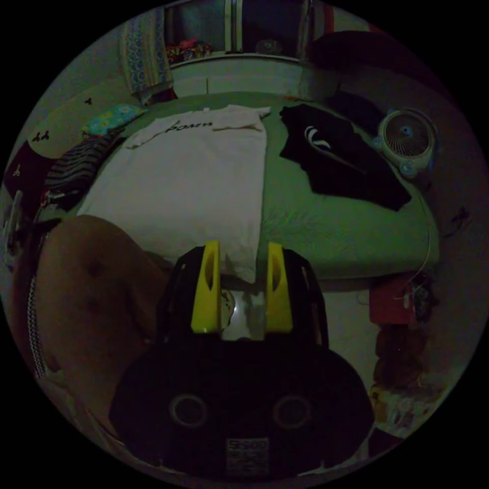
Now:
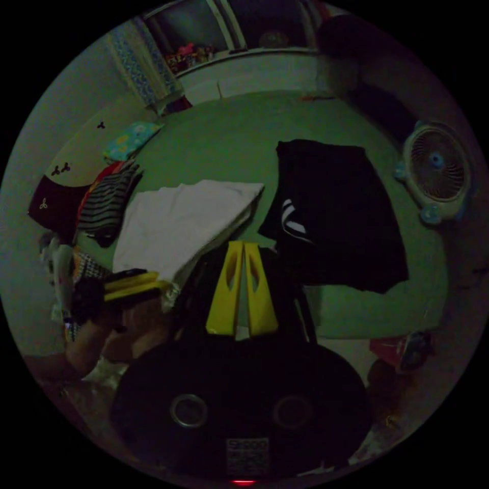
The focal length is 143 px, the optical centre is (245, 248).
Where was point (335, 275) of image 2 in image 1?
[359, 185]
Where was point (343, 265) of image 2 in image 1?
[362, 177]
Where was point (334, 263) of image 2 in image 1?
[355, 175]
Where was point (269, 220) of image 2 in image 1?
[291, 145]
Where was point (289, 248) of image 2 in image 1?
[317, 160]
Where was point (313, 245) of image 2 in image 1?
[336, 159]
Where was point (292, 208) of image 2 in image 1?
[315, 129]
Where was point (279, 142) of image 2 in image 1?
[284, 108]
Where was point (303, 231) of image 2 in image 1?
[328, 145]
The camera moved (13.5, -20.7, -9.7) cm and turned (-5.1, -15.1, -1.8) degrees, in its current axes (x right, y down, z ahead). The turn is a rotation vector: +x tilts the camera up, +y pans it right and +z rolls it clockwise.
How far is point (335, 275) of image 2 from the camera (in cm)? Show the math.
Match in image 1: (359, 185)
Lens distortion: too large to triangulate
Depth by eye: about 25.5 cm
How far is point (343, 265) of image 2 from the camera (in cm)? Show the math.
Match in image 1: (362, 177)
Lens distortion: too large to triangulate
Depth by eye: about 24.6 cm
